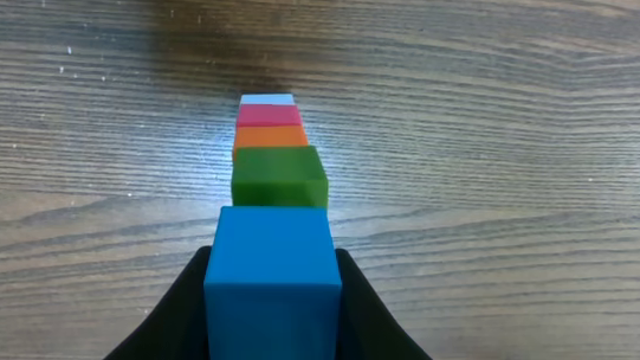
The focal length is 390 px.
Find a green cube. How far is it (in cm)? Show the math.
Pixel: (278, 172)
Edge pixels: (232, 176), (325, 176)
Apparent size = 325 - 232 = 93 px
Physical size ≈ 2.5 cm
Distance = focal length * physical size / apparent size = 390 * 2.5 / 93 = 10.5 cm
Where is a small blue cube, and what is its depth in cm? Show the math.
Pixel: (273, 283)
Edge pixels: (205, 283), (341, 283)
Apparent size = 341 - 205 = 136 px
Physical size ≈ 2.6 cm
Distance = focal length * physical size / apparent size = 390 * 2.6 / 136 = 7.5 cm
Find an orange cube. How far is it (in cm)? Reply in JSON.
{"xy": [252, 135], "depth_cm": 13.1}
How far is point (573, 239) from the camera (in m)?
0.234
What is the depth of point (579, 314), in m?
0.255
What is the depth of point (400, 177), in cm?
21.6
